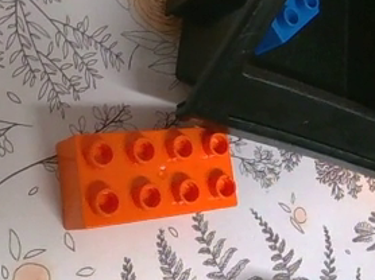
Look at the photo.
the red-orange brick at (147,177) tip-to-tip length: 2.6 inches.
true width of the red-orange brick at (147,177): 1.2 inches.
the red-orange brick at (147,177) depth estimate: 7.3 inches.
